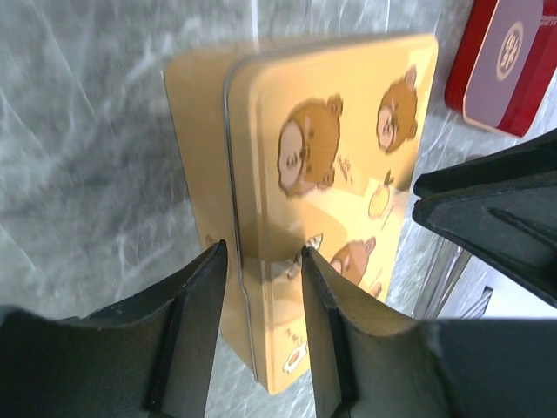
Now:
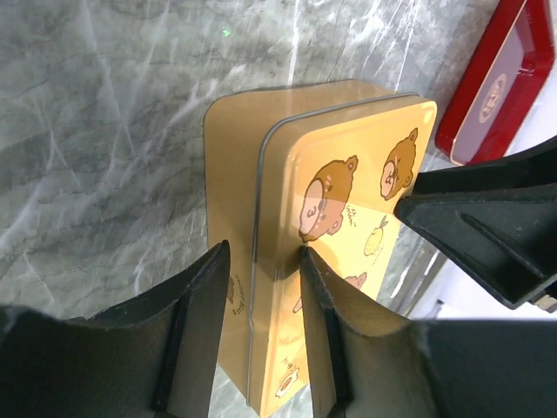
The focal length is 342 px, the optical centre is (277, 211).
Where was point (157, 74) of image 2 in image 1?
[104, 28]
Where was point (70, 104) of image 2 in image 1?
[15, 61]
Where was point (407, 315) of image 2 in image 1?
[449, 302]
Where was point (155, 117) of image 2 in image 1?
[110, 75]
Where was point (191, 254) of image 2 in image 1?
[177, 223]
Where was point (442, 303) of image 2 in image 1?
[491, 290]
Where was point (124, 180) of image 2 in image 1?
[87, 141]
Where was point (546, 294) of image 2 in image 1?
moved
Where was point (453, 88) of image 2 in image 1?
[457, 40]
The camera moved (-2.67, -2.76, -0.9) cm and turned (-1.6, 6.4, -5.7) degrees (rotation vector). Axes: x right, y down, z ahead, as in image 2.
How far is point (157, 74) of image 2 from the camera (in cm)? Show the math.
In image 1: (104, 28)
Lens distortion: small
Without the rotation = (104, 28) rotated by (1.6, -6.4, 5.7) degrees = (71, -16)
Disparity in y = -16 - 74 = -90 px
Pixels from centre = -16 - 211 = -227 px
Depth = (focal length · move down - pixels from centre · move ahead) / disparity = (342 · (-2.76) - (-227) · (-0.9)) / (-90) = (-943.92 - 204.3) / (-90) = -1148.22 / (-90) = 12.8 cm
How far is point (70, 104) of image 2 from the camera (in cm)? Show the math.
In image 1: (15, 61)
Lens distortion: small
Without the rotation = (15, 61) rotated by (1.6, -6.4, 5.7) degrees = (-37, 4)
Disparity in x = -37 - 70 = -107 px
Pixels from centre = -37 - 277 = -314 px
Depth = (focal length · move right - pixels from centre · move ahead) / disparity = (342 · (-2.67) - (-314) · (-0.9)) / (-107) = (-913.14 - 282.6) / (-107) = -1195.74 / (-107) = 11.2 cm
